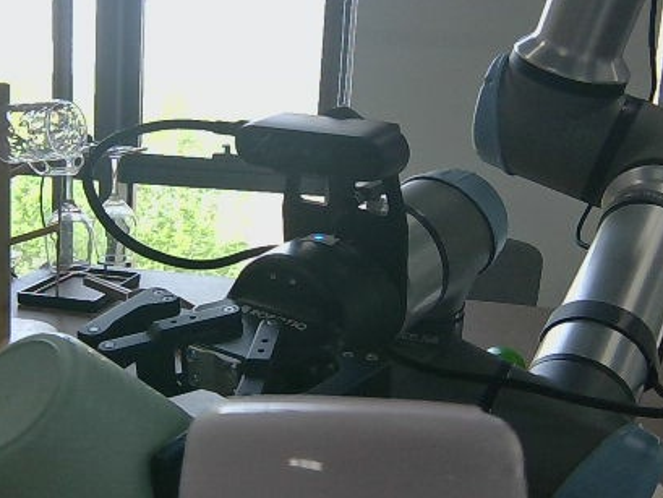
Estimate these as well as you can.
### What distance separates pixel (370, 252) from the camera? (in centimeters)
Close to 40.4 cm.

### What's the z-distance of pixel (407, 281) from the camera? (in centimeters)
Around 41.4 cm.

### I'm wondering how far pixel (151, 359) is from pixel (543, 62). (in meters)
About 0.480 m.

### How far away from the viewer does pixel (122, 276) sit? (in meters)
It's 1.347 m away.

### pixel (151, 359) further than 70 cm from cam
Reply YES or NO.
NO

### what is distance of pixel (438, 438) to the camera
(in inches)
Around 4.1 in.

